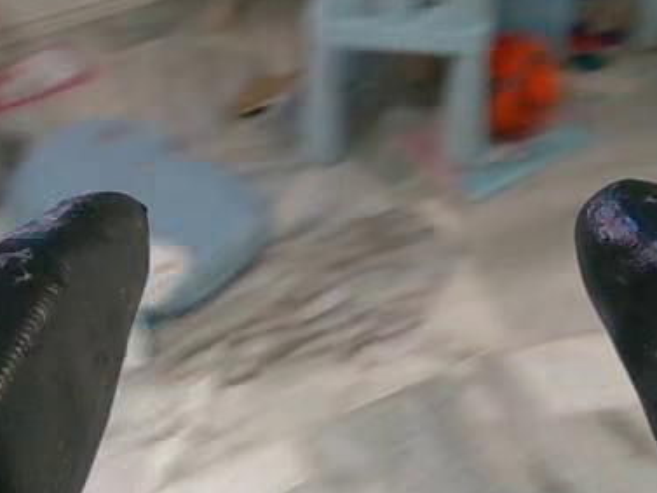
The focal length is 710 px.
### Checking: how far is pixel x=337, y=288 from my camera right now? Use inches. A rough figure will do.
Approx. 43 inches

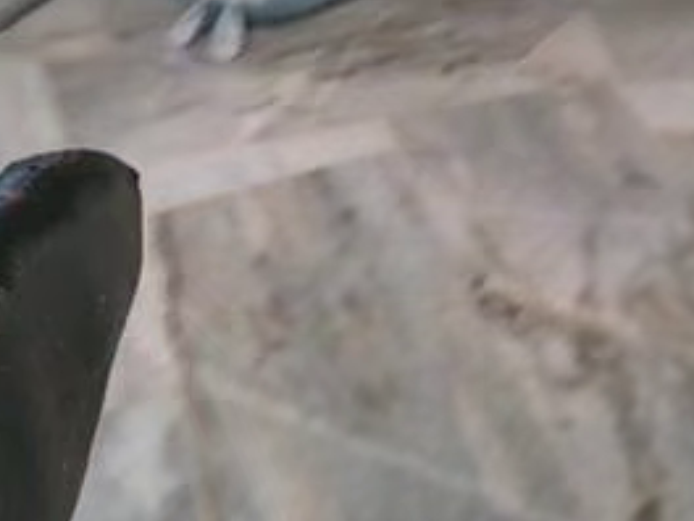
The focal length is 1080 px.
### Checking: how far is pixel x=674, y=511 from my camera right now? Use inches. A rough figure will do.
Approx. 38 inches

